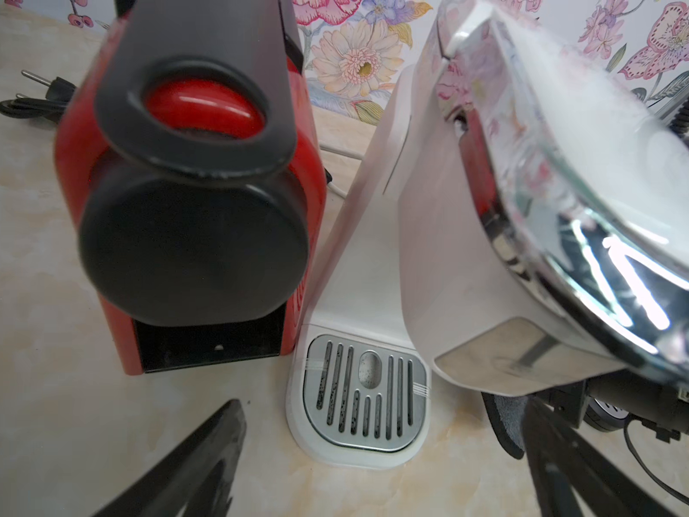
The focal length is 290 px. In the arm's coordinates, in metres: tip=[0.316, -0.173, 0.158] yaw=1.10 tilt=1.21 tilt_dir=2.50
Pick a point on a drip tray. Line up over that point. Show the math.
Drip tray: at (364, 386)
Where the gripper would land: (295, 468)
Error right in the image: about 0.039 m
Error up in the image: about 0.048 m
Image right, in the arm's axes = (cos(yaw), sin(yaw)) = (cos(1.10), sin(1.10)) = (0.454, 0.891)
Image up, in the arm's axes = (-sin(yaw), cos(yaw)) = (-0.891, 0.454)
Move = error right * image right + error up * image up = 0.039 * (0.454, 0.891) + 0.048 * (-0.891, 0.454) = (-0.025, 0.057) m
Target = tip + move = (0.316, -0.173) + (-0.025, 0.057) = (0.291, -0.116) m
Length of the move = sqrt((-0.025)^2 + 0.057^2) = 0.062 m
Lined up before moving (within 0.02 m)? 0.062 >= 0.02, so no
